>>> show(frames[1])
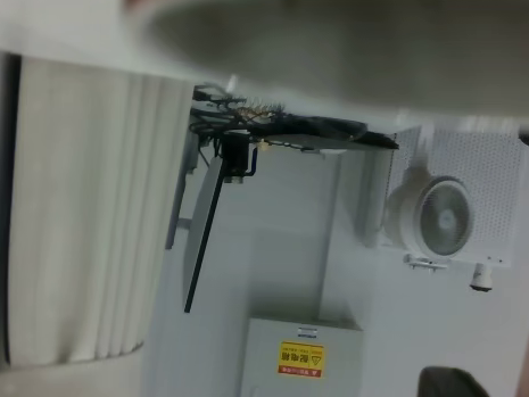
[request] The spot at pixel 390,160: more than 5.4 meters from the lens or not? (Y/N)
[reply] N
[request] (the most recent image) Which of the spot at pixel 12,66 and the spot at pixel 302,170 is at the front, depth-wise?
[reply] the spot at pixel 12,66
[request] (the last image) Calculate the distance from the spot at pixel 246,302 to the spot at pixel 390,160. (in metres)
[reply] 0.99 meters
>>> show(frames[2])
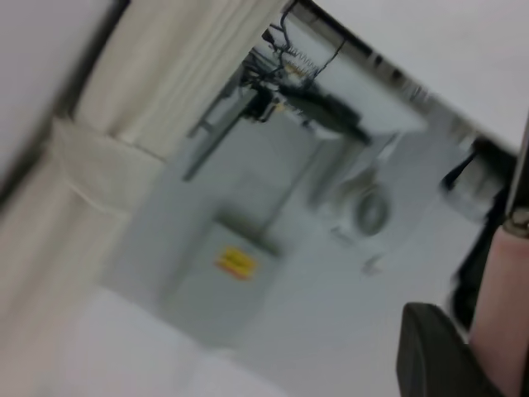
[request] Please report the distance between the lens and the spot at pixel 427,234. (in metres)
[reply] 3.43 meters
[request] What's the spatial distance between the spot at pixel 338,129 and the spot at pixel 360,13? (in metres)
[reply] 1.27 meters
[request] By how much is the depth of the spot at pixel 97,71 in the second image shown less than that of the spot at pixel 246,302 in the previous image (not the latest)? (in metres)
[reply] 2.69 meters
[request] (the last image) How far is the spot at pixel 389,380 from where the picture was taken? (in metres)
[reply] 3.63 meters
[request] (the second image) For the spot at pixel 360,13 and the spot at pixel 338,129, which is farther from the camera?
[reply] the spot at pixel 338,129
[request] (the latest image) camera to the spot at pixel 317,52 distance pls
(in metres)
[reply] 1.30 meters
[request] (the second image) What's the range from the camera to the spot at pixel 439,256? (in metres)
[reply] 3.44 meters
